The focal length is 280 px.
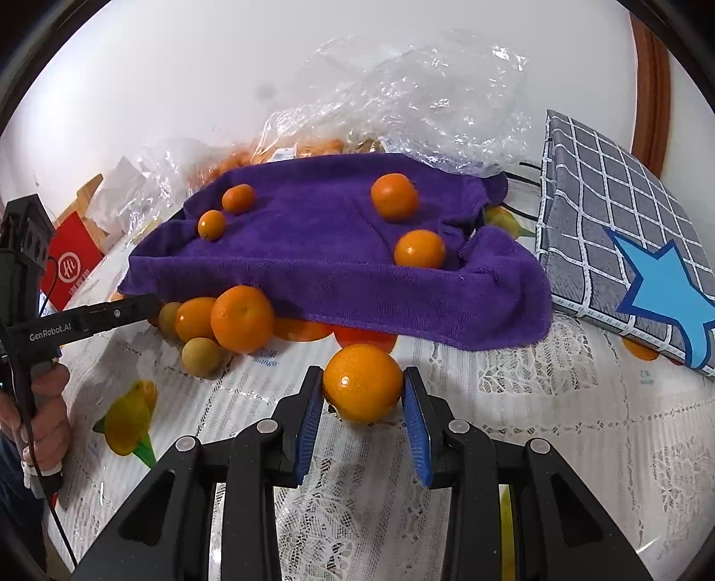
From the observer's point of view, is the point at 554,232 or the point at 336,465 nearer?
the point at 336,465

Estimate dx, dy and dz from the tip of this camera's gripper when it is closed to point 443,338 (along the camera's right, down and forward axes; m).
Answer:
(0.043, -0.018, 0.017)

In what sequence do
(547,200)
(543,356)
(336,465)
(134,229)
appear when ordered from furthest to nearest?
1. (134,229)
2. (547,200)
3. (543,356)
4. (336,465)

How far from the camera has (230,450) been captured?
0.068m

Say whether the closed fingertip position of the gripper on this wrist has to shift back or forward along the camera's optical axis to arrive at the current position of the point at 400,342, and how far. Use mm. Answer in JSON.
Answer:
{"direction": "forward", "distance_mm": 25}

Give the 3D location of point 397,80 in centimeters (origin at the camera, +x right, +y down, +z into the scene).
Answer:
(4.7, -29.8, 27.4)

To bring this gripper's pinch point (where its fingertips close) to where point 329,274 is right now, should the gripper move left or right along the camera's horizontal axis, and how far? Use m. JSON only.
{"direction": "left", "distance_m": 0.019}

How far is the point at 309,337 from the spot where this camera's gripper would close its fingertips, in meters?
0.052

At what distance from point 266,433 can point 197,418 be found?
0.308ft

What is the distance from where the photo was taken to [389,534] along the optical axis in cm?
8.5

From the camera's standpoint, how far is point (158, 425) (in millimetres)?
126

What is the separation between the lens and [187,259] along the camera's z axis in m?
0.178

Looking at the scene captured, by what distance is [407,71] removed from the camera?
0.251 meters

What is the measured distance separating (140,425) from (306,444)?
0.461 ft

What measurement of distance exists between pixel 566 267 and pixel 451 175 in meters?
0.145

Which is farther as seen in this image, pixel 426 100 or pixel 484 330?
pixel 426 100

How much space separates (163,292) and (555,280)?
12.06 inches

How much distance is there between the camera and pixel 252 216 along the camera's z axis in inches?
10.89

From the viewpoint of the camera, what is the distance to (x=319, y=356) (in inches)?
6.08

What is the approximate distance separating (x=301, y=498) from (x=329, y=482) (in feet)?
0.049

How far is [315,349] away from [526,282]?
125mm

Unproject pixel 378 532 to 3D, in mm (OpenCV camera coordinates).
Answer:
(7, 95, 86)

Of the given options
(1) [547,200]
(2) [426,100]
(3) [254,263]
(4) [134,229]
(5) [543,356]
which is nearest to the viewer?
(5) [543,356]

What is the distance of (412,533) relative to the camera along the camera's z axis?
8.4 centimetres

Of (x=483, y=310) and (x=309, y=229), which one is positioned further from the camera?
(x=309, y=229)

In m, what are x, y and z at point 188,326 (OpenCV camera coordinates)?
(-0.112, 0.014, 0.152)

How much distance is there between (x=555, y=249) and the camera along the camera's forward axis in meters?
0.156
